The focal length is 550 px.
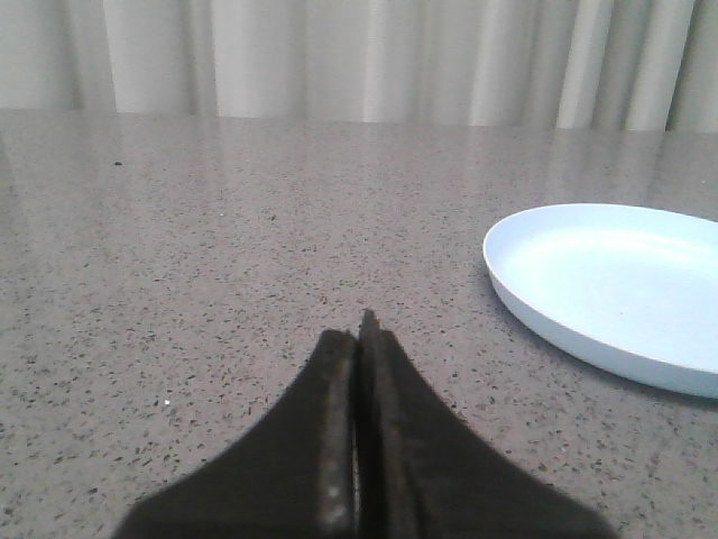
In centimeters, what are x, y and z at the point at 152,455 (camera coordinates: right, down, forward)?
(-7.3, 7.4, 19.5)

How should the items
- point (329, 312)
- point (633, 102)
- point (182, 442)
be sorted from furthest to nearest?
point (633, 102)
point (329, 312)
point (182, 442)

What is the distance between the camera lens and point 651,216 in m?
0.37

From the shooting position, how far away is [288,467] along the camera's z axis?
68mm

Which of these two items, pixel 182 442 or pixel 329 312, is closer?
pixel 182 442

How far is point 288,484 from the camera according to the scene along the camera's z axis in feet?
0.21

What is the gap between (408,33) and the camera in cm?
65.8

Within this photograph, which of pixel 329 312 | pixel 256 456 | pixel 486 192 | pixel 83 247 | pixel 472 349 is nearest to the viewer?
pixel 256 456

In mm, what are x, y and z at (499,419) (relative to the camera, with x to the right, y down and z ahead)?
(55, 69, 217)

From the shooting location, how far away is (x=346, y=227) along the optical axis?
38.7 cm

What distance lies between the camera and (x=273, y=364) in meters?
0.24

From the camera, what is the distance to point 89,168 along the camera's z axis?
489 mm

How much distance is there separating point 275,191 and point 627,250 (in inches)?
10.39

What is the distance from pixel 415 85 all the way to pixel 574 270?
415 millimetres

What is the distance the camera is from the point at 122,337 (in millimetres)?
260

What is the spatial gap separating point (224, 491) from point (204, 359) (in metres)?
0.19

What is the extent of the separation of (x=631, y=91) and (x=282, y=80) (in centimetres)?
43.0

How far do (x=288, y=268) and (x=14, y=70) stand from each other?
1.860 ft

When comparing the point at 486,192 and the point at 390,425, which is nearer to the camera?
the point at 390,425

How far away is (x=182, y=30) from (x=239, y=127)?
0.14 meters

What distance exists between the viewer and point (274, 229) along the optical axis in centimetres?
37.9

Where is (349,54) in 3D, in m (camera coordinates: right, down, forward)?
(-0.013, -0.230, 0.667)

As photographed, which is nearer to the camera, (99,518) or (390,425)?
(390,425)
